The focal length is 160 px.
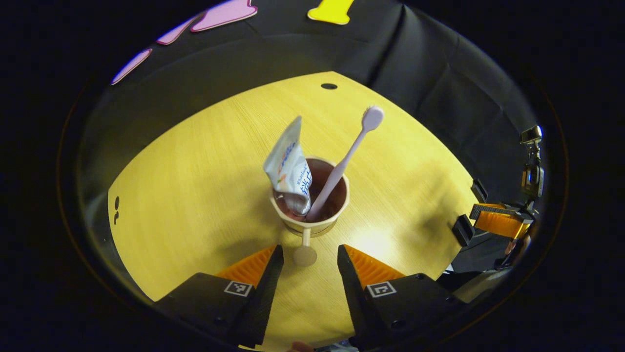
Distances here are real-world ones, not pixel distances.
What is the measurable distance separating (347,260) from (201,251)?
9.59 inches

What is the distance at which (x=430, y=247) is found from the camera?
0.206m

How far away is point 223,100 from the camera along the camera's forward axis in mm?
366

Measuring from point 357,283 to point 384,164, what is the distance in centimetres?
27.6

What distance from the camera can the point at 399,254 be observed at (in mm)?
209

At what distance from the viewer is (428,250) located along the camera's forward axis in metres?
0.204

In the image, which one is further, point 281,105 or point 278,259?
point 281,105

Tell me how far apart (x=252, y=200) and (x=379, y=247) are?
0.752ft

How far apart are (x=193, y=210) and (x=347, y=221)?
28.0 cm

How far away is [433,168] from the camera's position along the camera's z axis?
28.8 centimetres

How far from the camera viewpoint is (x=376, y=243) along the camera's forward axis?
8.73 inches

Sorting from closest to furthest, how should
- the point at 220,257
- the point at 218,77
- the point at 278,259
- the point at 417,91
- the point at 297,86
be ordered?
1. the point at 278,259
2. the point at 220,257
3. the point at 218,77
4. the point at 297,86
5. the point at 417,91

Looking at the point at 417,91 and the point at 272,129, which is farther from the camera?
the point at 417,91

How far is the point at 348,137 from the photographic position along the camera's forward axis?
32.7cm

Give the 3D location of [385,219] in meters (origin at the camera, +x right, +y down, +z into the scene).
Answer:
(0.127, 0.076, 0.243)

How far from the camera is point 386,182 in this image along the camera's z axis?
0.280 m

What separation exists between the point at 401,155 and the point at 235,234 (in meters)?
0.380

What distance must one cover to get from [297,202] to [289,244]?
4.43 inches

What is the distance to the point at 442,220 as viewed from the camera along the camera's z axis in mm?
232

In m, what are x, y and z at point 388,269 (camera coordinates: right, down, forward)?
(0.058, 0.076, 0.090)

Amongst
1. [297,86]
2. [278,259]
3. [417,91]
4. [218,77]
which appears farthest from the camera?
[417,91]

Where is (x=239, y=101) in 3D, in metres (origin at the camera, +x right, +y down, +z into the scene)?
(-0.213, -0.262, 0.367)

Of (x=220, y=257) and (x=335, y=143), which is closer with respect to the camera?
(x=220, y=257)
